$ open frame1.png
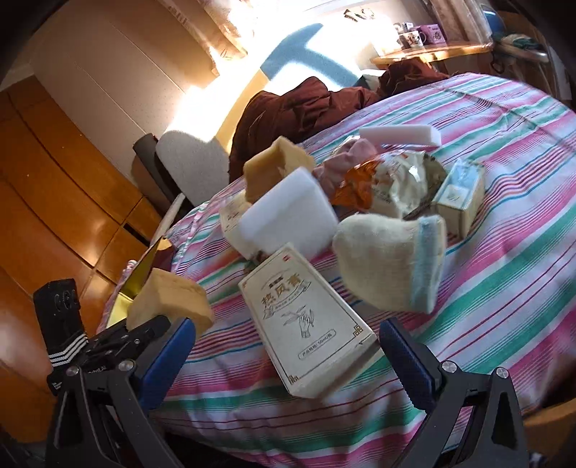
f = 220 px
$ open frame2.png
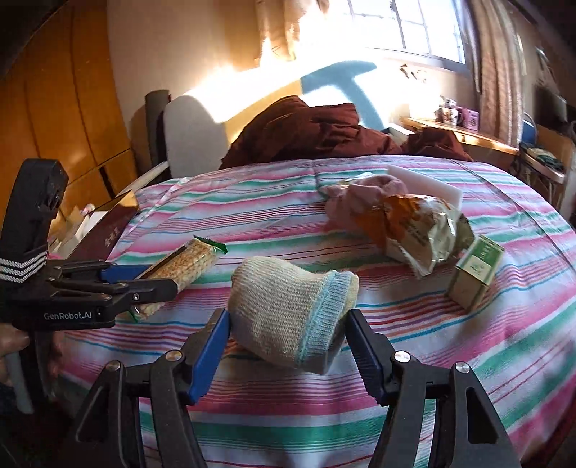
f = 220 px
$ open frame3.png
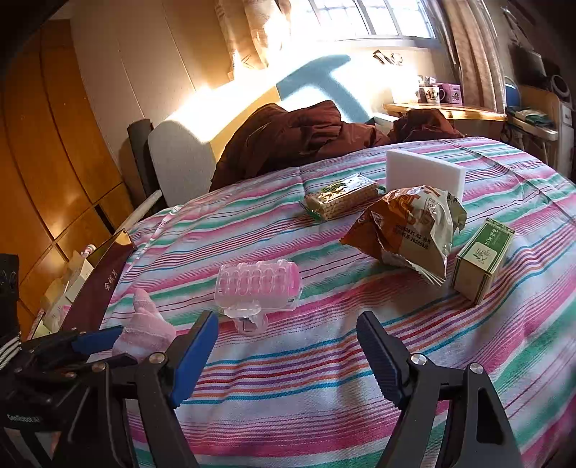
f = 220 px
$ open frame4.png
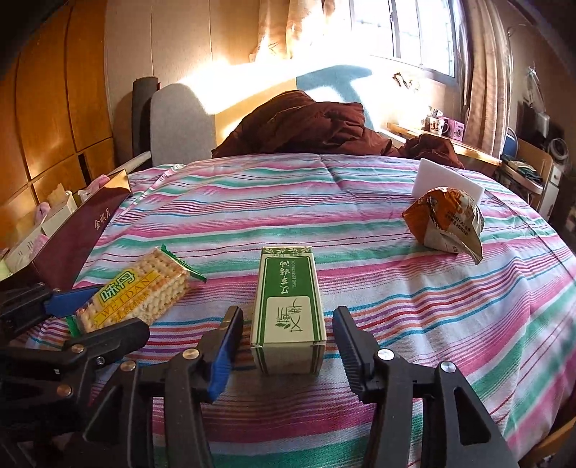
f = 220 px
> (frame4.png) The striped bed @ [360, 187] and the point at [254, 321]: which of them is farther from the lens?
the striped bed @ [360, 187]
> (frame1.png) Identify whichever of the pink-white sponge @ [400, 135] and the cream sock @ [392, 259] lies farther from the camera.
the pink-white sponge
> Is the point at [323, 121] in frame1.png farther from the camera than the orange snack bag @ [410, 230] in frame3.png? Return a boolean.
true
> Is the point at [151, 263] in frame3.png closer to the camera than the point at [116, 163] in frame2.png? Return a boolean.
true
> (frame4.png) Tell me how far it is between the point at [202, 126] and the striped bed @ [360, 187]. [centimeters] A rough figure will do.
87 cm
